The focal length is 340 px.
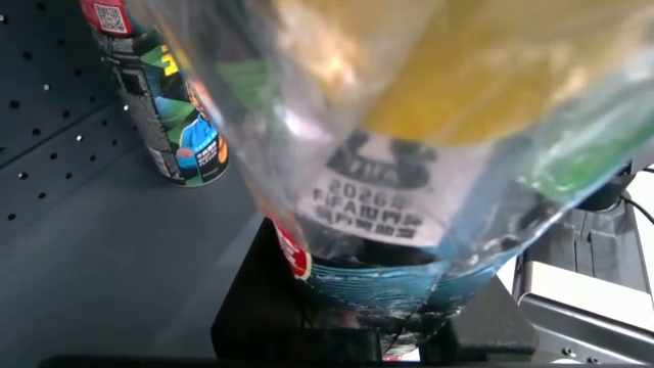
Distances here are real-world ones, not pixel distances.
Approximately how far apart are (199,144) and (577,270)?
487 mm

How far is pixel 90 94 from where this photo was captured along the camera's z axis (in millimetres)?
285

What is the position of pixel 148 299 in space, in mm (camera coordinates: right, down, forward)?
(-129, 80, 240)

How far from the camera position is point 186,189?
31.1 cm

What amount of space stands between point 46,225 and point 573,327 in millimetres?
566

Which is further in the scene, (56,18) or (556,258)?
(556,258)

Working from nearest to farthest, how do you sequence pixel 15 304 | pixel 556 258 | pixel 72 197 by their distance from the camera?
pixel 15 304 < pixel 72 197 < pixel 556 258

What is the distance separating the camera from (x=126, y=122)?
32.7 cm

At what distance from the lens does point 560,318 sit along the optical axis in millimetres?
413

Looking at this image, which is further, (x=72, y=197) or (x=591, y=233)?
(x=591, y=233)

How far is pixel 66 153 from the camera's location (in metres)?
0.28

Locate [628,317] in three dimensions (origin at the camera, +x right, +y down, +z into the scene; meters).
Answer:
(0.355, 0.154, 0.395)

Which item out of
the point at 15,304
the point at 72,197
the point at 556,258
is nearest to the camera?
the point at 15,304

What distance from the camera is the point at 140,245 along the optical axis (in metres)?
0.27

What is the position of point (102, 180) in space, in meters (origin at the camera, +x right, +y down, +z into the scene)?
(-0.208, -0.007, 0.307)

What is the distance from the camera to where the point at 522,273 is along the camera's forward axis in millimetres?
455

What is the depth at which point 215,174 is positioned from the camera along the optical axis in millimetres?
316

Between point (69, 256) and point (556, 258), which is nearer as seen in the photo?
point (69, 256)

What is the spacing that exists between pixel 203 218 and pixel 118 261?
7.1 cm

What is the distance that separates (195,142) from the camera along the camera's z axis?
0.915ft

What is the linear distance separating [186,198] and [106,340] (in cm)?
12.6

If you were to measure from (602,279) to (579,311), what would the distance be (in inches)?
2.36

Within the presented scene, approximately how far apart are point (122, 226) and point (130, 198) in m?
0.03
